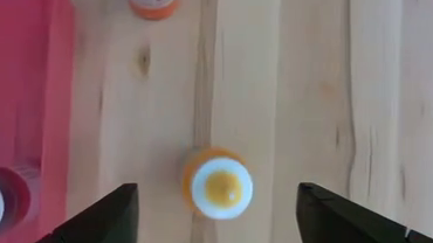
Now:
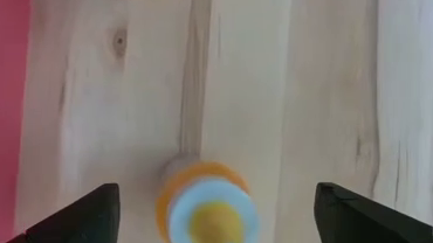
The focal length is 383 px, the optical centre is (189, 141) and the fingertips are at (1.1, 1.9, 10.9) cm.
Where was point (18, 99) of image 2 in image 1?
[67, 106]
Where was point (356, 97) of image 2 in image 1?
[334, 98]
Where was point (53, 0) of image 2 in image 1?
[91, 28]
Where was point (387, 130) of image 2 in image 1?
[361, 123]
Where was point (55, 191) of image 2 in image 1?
[96, 177]
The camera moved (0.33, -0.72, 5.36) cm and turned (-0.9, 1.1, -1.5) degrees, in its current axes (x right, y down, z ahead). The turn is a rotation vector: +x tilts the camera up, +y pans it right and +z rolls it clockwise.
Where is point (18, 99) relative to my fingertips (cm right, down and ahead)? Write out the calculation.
Match in image 1: (67, 106)
Lens distortion: small
Without the rotation = (67, 106) rotated by (0.9, -1.1, 1.5) degrees = (60, 96)
Parallax in x = 60 - 18 = 42 px
Pixels from centre = 60 - 189 = -129 px
Depth = (focal length * move right - pixels from centre * move ahead) / parallax = (383 * 0.33 - (-129) * 5.36) / 42 = (126.39 - (-691.44)) / 42 = 817.83 / 42 = 19.5 cm
Right of the camera = (x - centre x) * depth / focal length = (18 - 189) * 19.5 / 383 = -8.7 cm
Down from the camera = (y - centre y) * depth / focal length = (99 - 141) * 19.5 / 383 = -2.1 cm
From the fingertips = (right, down, depth) - fingertips = (-8.7, -2.1, 19.5) - (1.1, 1.9, 10.9) = (-9.8, -4.0, 8.6) cm
Between the fingers? no
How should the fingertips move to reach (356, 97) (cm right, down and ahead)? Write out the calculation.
Match in image 1: (334, 98)
Lens distortion: small
Without the rotation = (334, 98) rotated by (0.9, -1.1, 1.5) degrees = (327, 96)
Parallax in x = 327 - 356 = -29 px
Pixels from centre = 327 - 189 = 138 px
Depth = (focal length * move right - pixels from centre * move ahead) / parallax = (383 * 0.33 - 138 * 5.36) / (-29) = (126.39 - 739.68) / (-29) = -613.29 / (-29) = 21.1 cm
Right of the camera = (x - centre x) * depth / focal length = (356 - 189) * 21.1 / 383 = 9.2 cm
Down from the camera = (y - centre y) * depth / focal length = (97 - 141) * 21.1 / 383 = -2.4 cm
From the fingertips = (right, down, depth) - fingertips = (9.2, -2.4, 21.1) - (1.1, 1.9, 10.9) = (8.1, -4.3, 10.2) cm
Between the fingers? no
